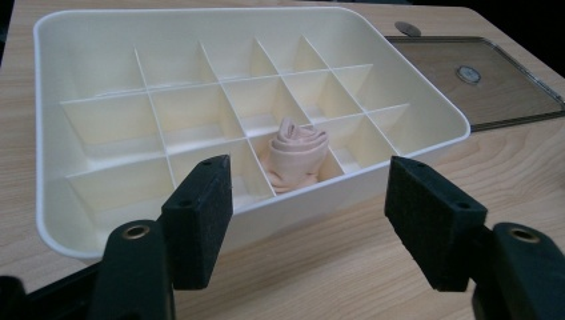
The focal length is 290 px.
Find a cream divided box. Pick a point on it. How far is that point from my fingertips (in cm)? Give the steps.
Where the fingertips would meet: pixel (308, 176), depth ≈ 11.2 cm
Cream divided box: pixel (47, 86), depth ≈ 18.1 cm
Ahead = object depth − fingertip depth = 18.1 − 11.2 = 6.9 cm
Right of the fingertips ≈ -15.9 cm
Down from the fingertips ≈ -5.3 cm
Straight-line distance = √(ahead² + right² + down²) = √(6.9² + (-15.9)² + (-5.3)²) = 18.1 cm
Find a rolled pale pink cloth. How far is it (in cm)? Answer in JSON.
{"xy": [297, 152], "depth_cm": 19.8}
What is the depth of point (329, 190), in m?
0.179
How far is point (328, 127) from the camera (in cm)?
25.0
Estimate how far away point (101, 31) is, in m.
0.232
